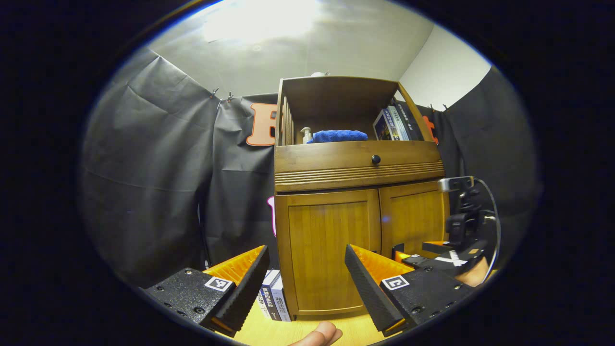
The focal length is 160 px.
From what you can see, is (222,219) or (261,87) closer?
(222,219)

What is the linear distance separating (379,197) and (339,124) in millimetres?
573

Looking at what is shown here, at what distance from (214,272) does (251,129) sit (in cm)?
83.8

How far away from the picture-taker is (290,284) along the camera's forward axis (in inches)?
12.63

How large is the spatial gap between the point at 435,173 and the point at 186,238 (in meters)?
0.932

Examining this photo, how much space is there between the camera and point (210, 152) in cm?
63.8

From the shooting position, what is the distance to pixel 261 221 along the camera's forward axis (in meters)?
0.714

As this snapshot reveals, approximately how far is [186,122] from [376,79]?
0.923m

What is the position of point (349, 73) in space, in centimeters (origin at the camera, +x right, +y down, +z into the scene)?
(56.8, -153.0, 155.2)

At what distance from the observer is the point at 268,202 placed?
2.447ft

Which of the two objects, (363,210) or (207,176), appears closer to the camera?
(363,210)

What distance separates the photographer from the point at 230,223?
2.033 feet

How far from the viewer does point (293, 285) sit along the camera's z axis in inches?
12.60

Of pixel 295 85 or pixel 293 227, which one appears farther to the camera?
pixel 295 85

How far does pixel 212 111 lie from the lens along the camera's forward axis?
0.709 metres

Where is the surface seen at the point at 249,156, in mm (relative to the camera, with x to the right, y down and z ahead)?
(-292, -110, 752)

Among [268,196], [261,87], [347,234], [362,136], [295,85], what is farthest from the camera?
[261,87]

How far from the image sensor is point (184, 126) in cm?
51.2

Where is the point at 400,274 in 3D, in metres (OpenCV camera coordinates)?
(0.067, 0.080, 0.072)

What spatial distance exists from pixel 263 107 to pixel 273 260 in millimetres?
983

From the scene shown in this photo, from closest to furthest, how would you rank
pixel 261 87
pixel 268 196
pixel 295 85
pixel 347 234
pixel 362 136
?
pixel 347 234
pixel 362 136
pixel 295 85
pixel 268 196
pixel 261 87

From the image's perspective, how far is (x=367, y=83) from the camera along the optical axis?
21.56 inches

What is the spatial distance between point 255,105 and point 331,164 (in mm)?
718
